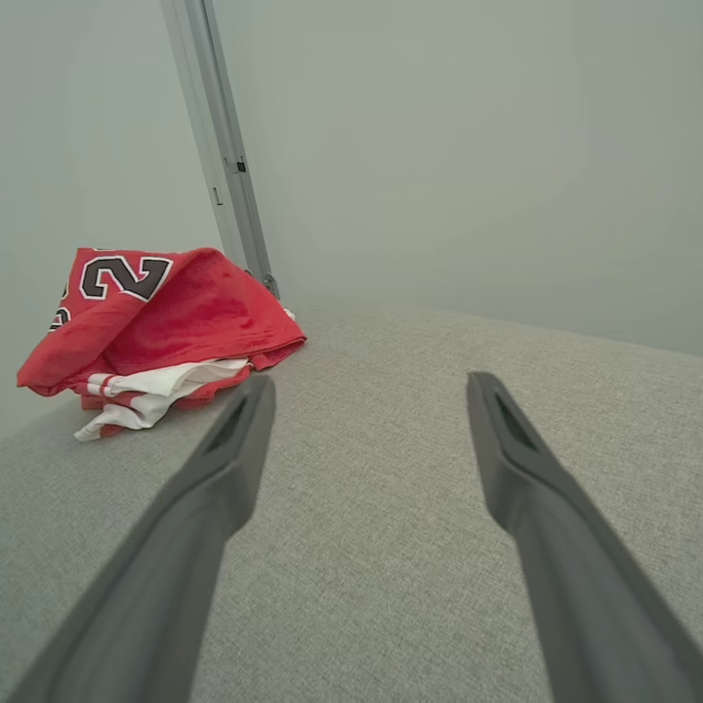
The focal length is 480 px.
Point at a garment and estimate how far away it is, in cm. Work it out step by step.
Location: (160, 310)
Opposite edges: (62, 301), (269, 367)
Size in the image = √((269 - 62)² + (367 - 301)²) = 217 px
Real size ≈ 18.7 cm
Distance = focal length · real size / size in the image = 480 · 18.7 / 217 = 41.4 cm
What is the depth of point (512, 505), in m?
0.08
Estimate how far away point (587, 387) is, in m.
0.36
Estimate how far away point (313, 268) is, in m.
1.05
